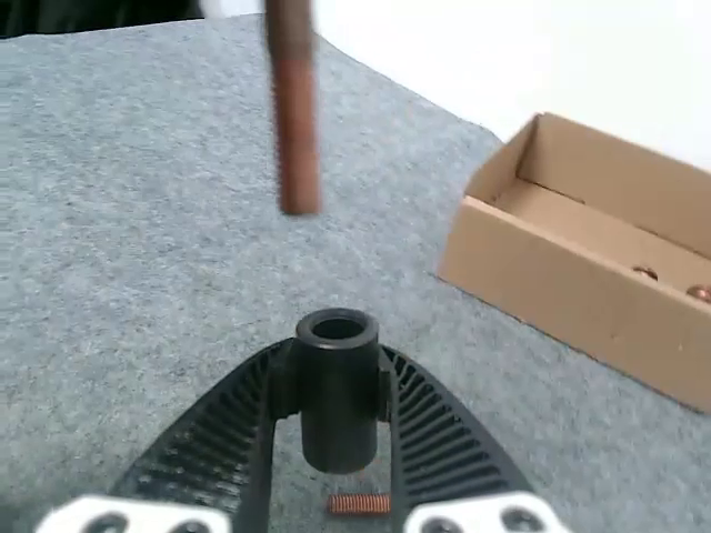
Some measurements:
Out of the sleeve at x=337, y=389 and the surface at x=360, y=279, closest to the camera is the sleeve at x=337, y=389.
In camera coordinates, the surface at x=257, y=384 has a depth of 110 mm.
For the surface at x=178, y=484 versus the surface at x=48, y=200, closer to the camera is the surface at x=178, y=484.
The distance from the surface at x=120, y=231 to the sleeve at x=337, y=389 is 271 mm.
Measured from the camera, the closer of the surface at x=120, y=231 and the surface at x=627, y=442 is the surface at x=627, y=442.
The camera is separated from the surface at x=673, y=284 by 391 mm.
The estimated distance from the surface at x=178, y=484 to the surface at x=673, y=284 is 411 mm.
